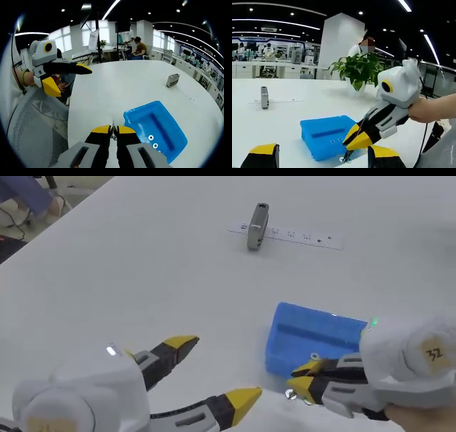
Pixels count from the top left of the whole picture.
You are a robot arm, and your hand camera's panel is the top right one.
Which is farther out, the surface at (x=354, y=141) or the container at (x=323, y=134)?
the container at (x=323, y=134)
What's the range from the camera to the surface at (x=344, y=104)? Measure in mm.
about 648 millimetres
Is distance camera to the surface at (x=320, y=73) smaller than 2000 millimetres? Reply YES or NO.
NO
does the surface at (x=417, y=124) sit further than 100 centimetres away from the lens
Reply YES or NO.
NO
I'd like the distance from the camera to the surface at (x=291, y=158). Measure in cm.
about 21.3 centimetres
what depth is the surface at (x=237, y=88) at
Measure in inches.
about 20.5 inches
